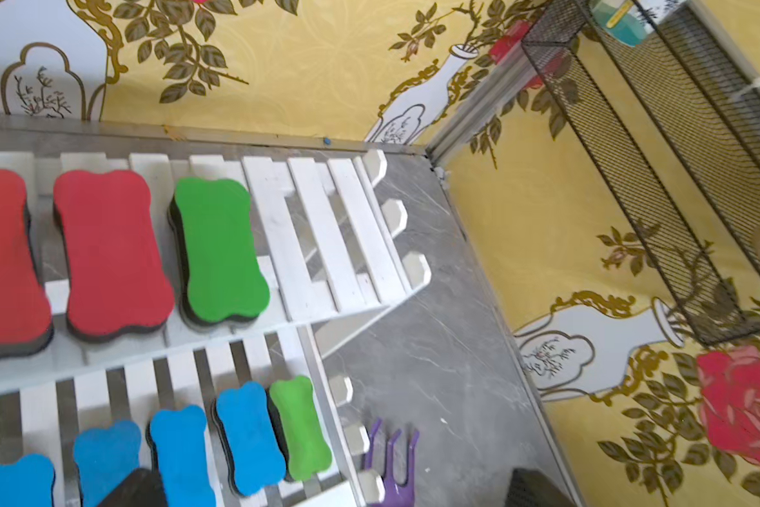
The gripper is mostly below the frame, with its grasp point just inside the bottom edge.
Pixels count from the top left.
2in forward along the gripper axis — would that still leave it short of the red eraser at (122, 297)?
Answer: yes
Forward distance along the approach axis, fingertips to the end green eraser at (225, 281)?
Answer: roughly 0.110m
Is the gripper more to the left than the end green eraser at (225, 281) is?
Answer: no
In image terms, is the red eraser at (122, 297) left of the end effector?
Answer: yes
